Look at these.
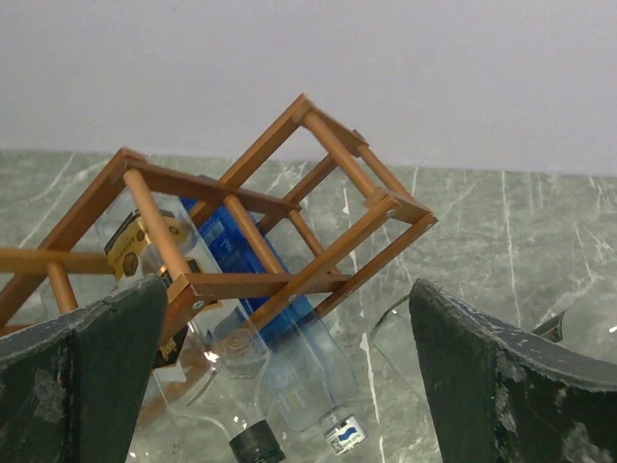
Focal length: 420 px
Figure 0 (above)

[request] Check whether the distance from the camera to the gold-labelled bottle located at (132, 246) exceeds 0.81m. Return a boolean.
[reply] false
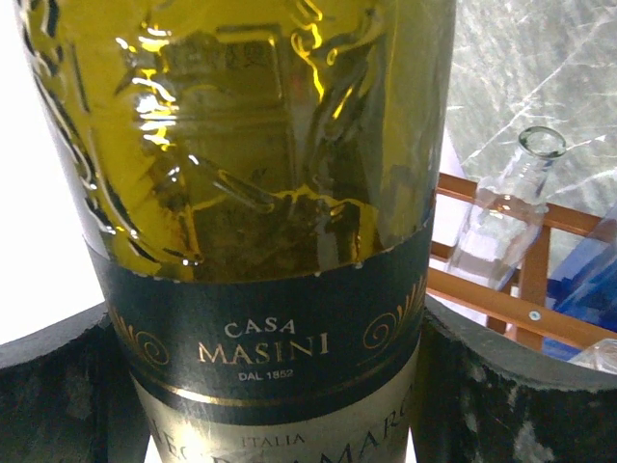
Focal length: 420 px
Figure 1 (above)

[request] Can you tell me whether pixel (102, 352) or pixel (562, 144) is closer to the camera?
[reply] pixel (102, 352)
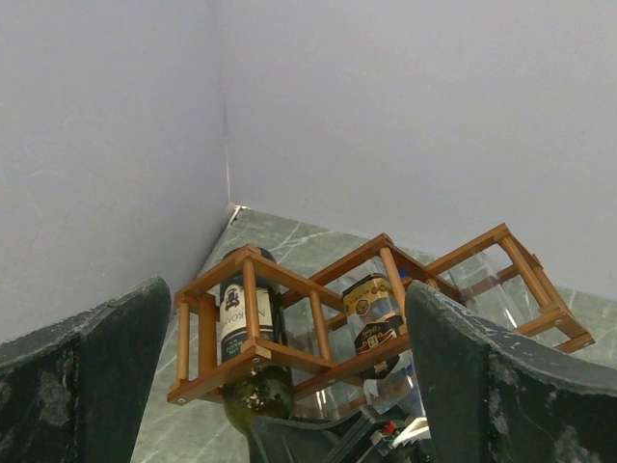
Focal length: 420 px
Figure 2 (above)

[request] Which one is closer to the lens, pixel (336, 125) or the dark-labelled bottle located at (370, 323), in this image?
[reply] the dark-labelled bottle located at (370, 323)
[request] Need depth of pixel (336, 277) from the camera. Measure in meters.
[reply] about 0.506m
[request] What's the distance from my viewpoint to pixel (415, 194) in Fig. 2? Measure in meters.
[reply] about 0.711m
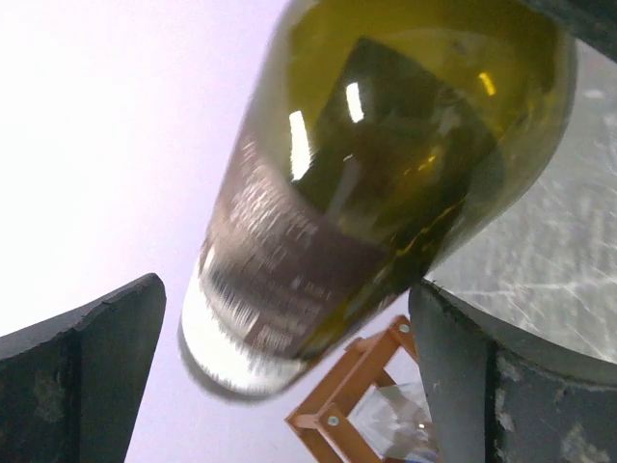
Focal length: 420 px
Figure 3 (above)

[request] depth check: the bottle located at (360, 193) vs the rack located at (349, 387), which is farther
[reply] the rack
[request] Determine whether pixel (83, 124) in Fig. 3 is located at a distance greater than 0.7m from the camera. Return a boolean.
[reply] false
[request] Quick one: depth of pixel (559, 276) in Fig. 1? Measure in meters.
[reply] about 0.361m
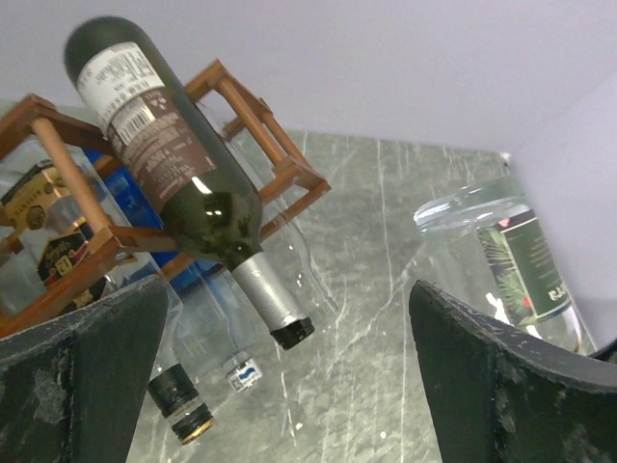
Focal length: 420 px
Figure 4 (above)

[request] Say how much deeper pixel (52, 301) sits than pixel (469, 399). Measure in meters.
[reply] about 0.166m
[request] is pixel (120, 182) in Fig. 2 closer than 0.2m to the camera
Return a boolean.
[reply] false
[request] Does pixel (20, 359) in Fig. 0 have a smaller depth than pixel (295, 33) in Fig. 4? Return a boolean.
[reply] true
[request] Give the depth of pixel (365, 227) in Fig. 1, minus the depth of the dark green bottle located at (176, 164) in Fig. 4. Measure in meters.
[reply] -0.218m
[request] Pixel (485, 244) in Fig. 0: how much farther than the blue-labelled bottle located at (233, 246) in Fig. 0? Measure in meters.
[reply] about 0.180m
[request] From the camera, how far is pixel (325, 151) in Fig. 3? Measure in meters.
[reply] about 0.097m
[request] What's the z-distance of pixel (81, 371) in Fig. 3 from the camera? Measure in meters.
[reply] about 0.087m
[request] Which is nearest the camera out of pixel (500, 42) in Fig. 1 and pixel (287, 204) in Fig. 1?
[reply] pixel (287, 204) in Fig. 1
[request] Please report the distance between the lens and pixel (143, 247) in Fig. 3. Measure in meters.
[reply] about 0.555m
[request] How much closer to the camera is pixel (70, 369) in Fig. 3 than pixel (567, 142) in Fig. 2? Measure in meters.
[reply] 0.497m
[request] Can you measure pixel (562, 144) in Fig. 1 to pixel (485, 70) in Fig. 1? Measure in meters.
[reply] about 0.272m
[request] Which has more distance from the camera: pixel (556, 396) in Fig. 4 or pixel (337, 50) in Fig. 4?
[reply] pixel (337, 50) in Fig. 4
